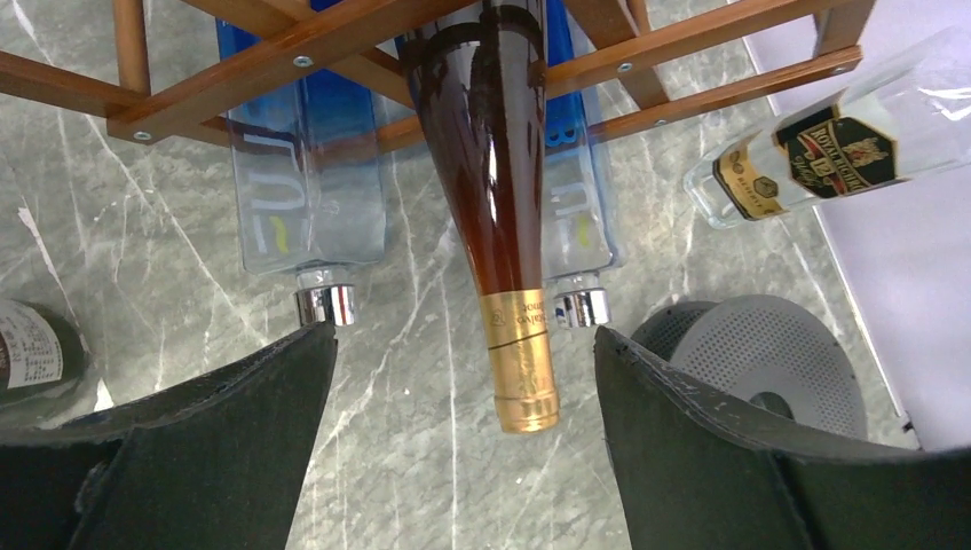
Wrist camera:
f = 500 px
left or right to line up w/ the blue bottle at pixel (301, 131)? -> left
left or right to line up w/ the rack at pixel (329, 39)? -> left
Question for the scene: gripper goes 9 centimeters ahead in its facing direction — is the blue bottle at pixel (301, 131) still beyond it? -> yep
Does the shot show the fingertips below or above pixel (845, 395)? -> above
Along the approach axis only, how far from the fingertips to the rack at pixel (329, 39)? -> about 10.9 centimeters
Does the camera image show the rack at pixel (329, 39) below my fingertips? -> nope
